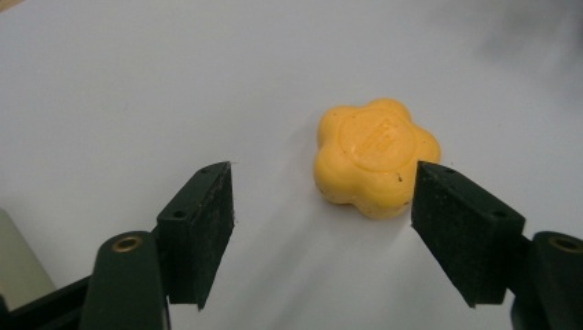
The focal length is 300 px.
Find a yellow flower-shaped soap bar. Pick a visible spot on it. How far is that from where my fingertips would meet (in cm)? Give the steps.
Where the fingertips would meet: pixel (317, 185), depth ≈ 11.4 cm
Yellow flower-shaped soap bar: pixel (373, 145), depth ≈ 14.5 cm
Ahead = object depth - fingertip depth = 14.5 - 11.4 = 3.1 cm
Right of the fingertips ≈ 3.0 cm
Down from the fingertips ≈ -1.7 cm
Total distance = sqrt(ahead^2 + right^2 + down^2) = sqrt(3.1^2 + 3.0^2 + (-1.7)^2) = 4.6 cm
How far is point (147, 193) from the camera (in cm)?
17.9
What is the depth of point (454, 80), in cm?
20.6
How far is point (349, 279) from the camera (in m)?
0.148
